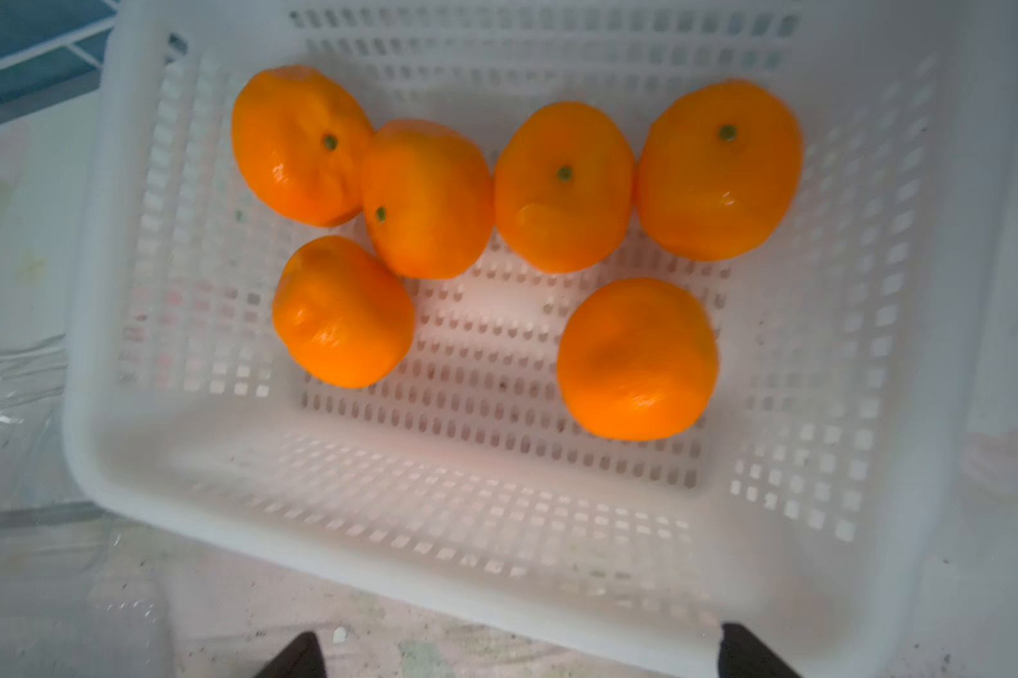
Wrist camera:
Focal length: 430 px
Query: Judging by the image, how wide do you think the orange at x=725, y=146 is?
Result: About 2.7 in across.
